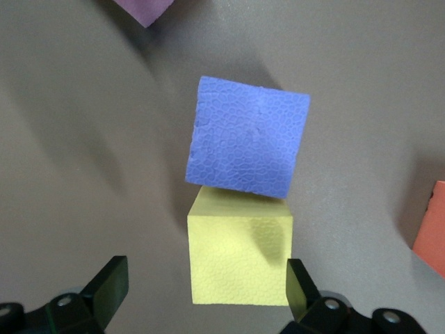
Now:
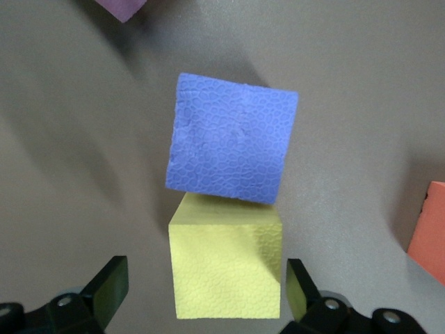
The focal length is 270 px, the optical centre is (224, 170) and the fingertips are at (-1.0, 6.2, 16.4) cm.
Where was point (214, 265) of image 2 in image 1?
[229, 254]
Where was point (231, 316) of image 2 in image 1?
[244, 303]
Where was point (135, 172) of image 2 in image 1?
[153, 168]
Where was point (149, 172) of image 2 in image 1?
[166, 167]
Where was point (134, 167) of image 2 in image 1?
[153, 162]
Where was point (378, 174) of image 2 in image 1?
[385, 173]
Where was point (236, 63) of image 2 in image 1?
[251, 66]
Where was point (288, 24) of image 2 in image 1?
[300, 29]
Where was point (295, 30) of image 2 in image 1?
[307, 35]
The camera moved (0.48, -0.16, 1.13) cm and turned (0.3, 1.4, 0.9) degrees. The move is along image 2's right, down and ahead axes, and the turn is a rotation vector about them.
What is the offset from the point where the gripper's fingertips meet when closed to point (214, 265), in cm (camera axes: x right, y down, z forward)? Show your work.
In image 1: (229, 254)
Lens distortion: small, but there's too little parallax to triangulate reliably
Depth ~ 14.5 cm
Right of the camera = (x - centre x) * depth / focal length = (214 - 224) * 14.5 / 270 = -0.5 cm
Down from the camera = (y - centre y) * depth / focal length = (265 - 170) * 14.5 / 270 = 5.1 cm
Offset = (right, down, depth) - fingertips = (-0.5, 5.1, 14.5) - (-1.0, 6.2, 16.4) = (0.5, -1.1, -1.9) cm
Is that point where the fingertips would close? maybe
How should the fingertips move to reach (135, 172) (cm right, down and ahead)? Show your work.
In image 1: (153, 168)
Lens distortion: small
Corrected for the turn = (153, 168) rotated by (-0.3, -1.4, -0.9) degrees = (146, 171)
Shift in x = 146 - 135 = 11 px
Pixels from centre = 146 - 224 = -78 px
Depth = (focal length * move right - pixels from centre * move ahead) / shift = (270 * 0.48 - (-78) * 1.13) / 11 = (129.6 - (-88.14)) / 11 = 217.74 / 11 = 19.8 cm
Right of the camera = (x - centre x) * depth / focal length = (135 - 224) * 19.8 / 270 = -6.5 cm
Down from the camera = (y - centre y) * depth / focal length = (172 - 170) * 19.8 / 270 = 0.1 cm
Offset = (right, down, depth) - fingertips = (-6.5, 0.1, 19.8) - (-1.0, 6.2, 16.4) = (-5.5, -6.1, 3.4) cm
Is that point where the fingertips would close? no
